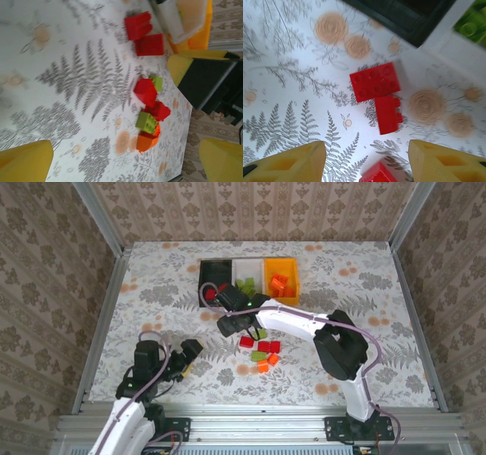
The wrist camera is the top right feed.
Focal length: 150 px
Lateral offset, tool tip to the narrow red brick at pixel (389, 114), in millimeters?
Right 23 mm.
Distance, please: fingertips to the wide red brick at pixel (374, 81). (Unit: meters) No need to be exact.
0.08 m.
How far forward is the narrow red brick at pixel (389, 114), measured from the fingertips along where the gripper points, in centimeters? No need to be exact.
6 cm.
